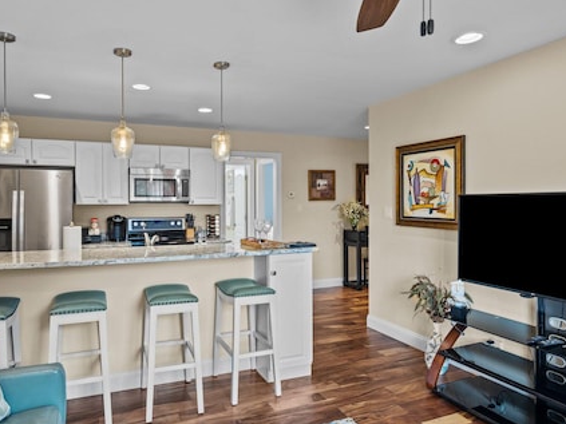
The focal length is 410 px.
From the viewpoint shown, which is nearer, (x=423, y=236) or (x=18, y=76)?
(x=18, y=76)

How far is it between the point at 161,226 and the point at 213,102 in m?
1.82

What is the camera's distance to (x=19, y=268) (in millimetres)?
2325

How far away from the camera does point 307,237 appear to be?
6.45m

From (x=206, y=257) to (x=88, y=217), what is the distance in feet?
9.57

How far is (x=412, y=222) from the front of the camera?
3875 mm

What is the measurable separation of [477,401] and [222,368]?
1.81 metres

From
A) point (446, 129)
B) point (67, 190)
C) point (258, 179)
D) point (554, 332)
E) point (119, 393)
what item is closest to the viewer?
point (554, 332)

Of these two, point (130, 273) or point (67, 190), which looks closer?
point (130, 273)

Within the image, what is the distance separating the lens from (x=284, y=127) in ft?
18.7

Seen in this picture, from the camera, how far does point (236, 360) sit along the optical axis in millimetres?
2819

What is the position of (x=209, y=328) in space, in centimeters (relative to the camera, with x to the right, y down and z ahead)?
(-58, 91, 323)

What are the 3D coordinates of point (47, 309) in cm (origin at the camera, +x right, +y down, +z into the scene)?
(-160, 66, 274)

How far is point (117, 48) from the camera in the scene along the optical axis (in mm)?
2667

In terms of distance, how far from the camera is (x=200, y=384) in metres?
2.66

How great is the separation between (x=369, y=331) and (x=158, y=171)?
10.0ft

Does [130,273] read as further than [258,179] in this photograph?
No

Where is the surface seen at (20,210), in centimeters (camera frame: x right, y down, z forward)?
(-275, -2, 418)

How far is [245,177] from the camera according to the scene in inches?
246

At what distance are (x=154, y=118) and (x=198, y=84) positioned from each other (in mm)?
1605

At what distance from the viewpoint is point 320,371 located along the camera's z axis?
337cm

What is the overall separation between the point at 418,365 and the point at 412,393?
522 mm

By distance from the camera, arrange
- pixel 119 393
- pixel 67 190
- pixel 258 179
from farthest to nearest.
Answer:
1. pixel 258 179
2. pixel 67 190
3. pixel 119 393
